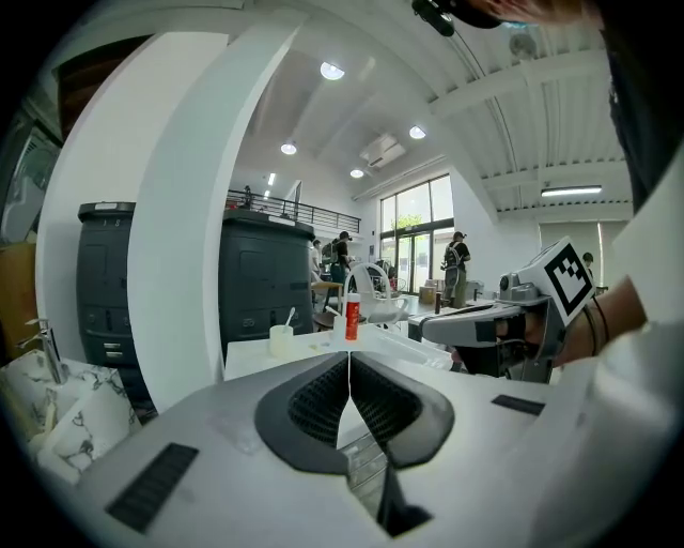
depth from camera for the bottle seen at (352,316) 0.70 metres
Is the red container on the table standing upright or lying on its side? The red container is standing upright.
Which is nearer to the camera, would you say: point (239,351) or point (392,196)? Point (239,351)
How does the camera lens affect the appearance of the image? The image shows strong fisheye distortion, with curved lines and dark corners.
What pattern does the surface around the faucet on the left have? Marbled
